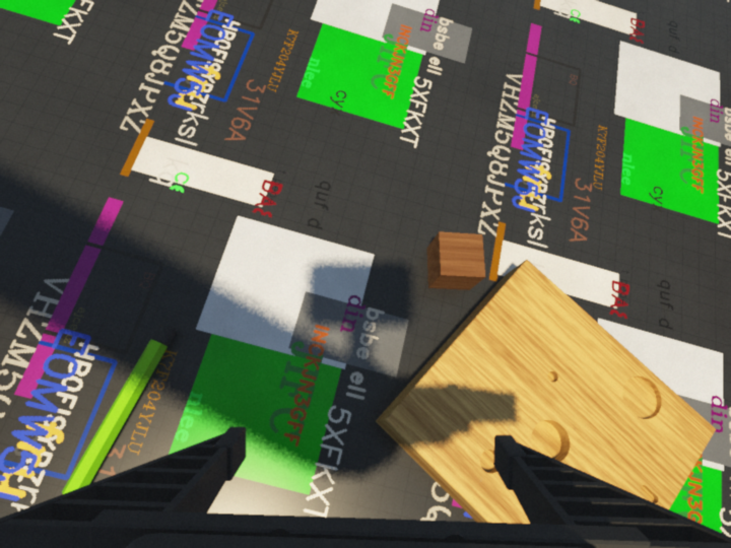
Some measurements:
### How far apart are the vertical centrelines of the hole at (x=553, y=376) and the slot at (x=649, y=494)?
0.079m.

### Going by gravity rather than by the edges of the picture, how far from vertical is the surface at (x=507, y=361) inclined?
90°.

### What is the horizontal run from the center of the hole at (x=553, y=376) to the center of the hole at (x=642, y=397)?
0.055m.

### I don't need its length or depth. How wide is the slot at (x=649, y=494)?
0.004m.

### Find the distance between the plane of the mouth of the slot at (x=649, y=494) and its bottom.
0.004m.

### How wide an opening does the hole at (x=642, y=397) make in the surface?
0.025m.

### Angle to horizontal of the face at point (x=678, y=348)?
0°.

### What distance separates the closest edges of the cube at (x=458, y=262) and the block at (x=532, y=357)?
0.011m.

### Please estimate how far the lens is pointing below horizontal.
70°.

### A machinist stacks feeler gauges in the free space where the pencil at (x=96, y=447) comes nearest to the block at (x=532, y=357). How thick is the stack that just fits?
0.128m.

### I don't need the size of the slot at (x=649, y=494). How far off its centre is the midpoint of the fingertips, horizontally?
0.172m.

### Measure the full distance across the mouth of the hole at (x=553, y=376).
0.006m.

